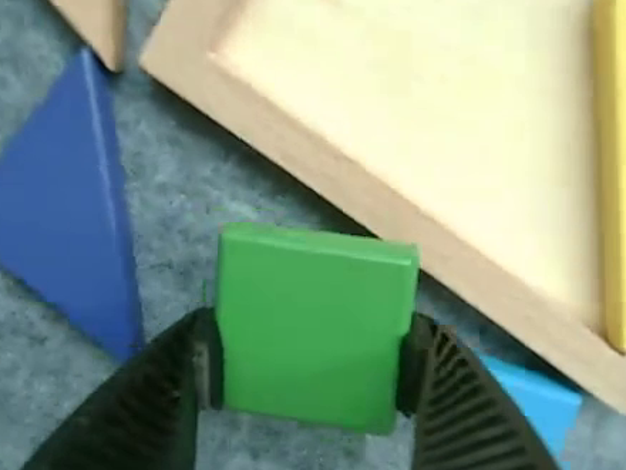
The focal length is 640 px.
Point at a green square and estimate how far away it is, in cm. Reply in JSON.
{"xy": [315, 325], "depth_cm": 11.5}
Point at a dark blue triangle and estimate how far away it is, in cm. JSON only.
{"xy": [57, 204], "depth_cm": 12.6}
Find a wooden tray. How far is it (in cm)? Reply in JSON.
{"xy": [411, 40], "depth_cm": 12.1}
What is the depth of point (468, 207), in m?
0.127
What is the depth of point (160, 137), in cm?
13.2
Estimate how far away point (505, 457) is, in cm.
8.7
